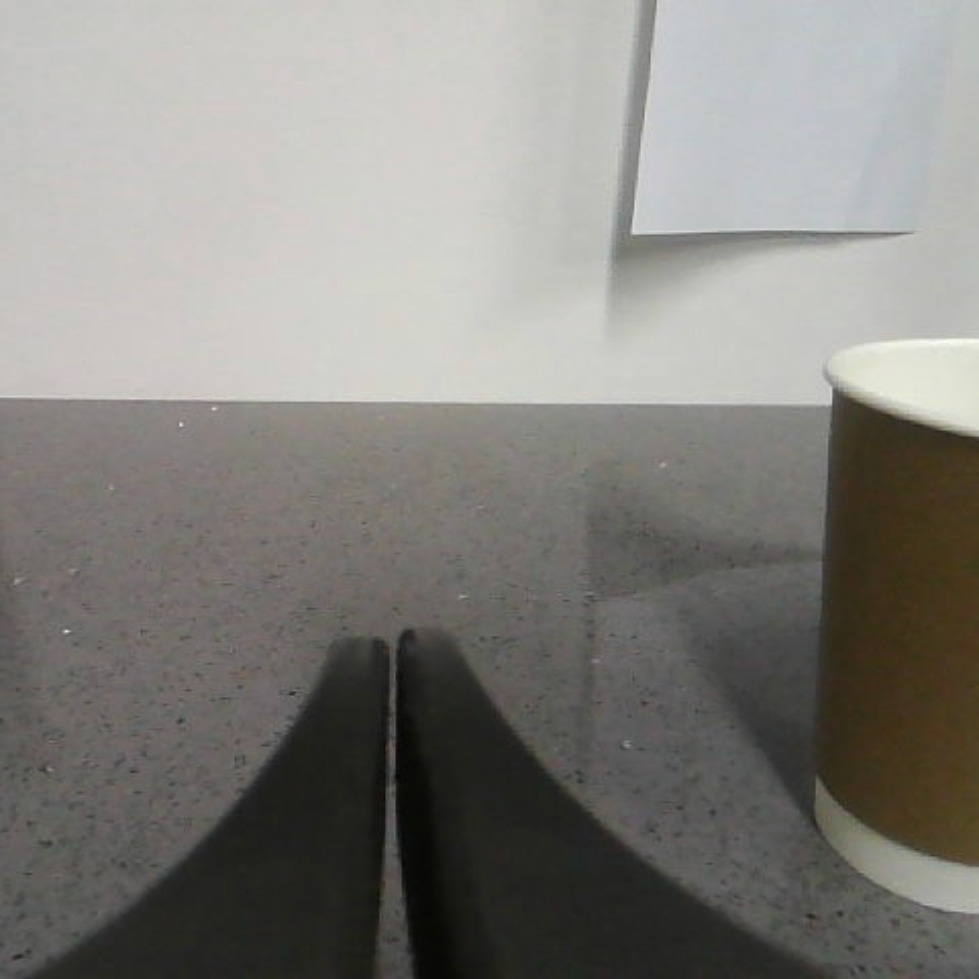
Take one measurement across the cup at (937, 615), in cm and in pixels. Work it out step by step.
True size: about 15.0 cm
Opposite edges: (937, 339), (937, 908)
Apparent size = 908 - 339 = 569 px
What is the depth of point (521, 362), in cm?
66.8
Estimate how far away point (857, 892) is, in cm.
26.6
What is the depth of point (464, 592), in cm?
42.2
